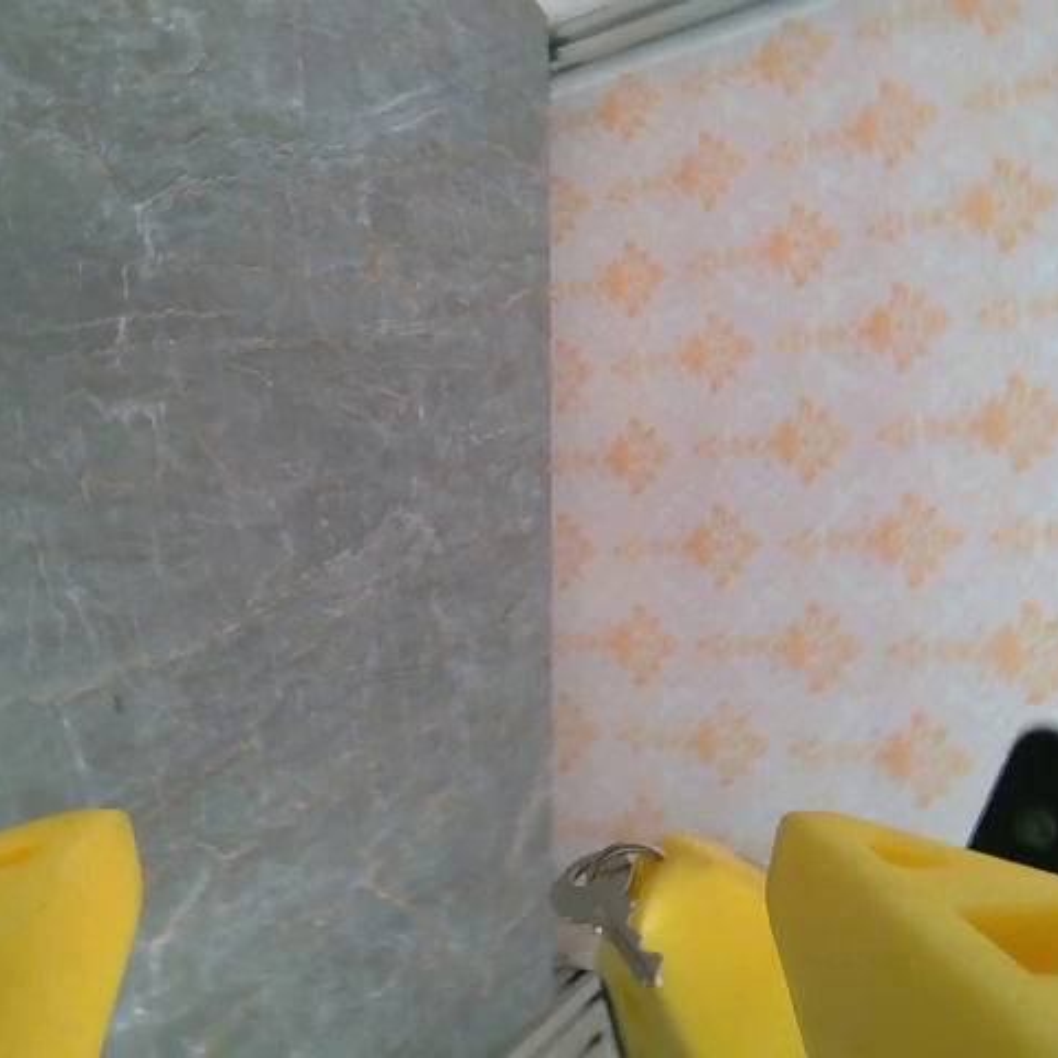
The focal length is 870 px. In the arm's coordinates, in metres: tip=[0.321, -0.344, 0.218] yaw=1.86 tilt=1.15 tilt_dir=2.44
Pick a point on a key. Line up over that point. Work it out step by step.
Key: pixel (591, 891)
Spot straight below the gripper: left of the image
Offset right in the image ~ 0.048 m
Offset up in the image ~ -0.020 m
Image right, in the arm's axes = (cos(yaw), sin(yaw)) = (cos(1.86), sin(1.86)) = (-0.285, 0.958)
Image up, in the arm's axes = (-sin(yaw), cos(yaw)) = (-0.958, -0.285)
Move = offset right * image right + offset up * image up = 0.048 * (-0.285, 0.958) + (-0.020) * (-0.958, -0.285) = (0.005, 0.052) m
New position = tip + move = (0.321, -0.344) + (0.005, 0.052) = (0.326, -0.292) m
Length of the move = sqrt(0.005**2 + 0.052**2) = 0.052 m
Lined up before moving (within 0.02 m)? 0.052 >= 0.02, so no
